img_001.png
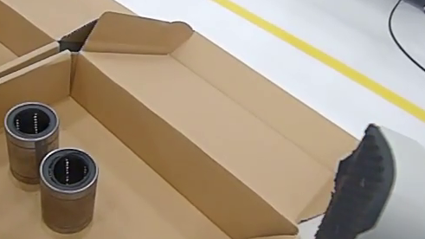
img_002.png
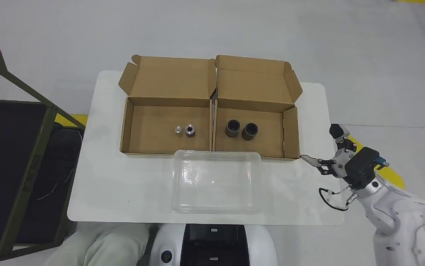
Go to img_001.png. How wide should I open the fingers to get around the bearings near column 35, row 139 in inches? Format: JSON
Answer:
{"answer_in": 1.9}
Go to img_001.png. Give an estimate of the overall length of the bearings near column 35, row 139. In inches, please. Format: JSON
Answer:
{"answer_in": 3.4}
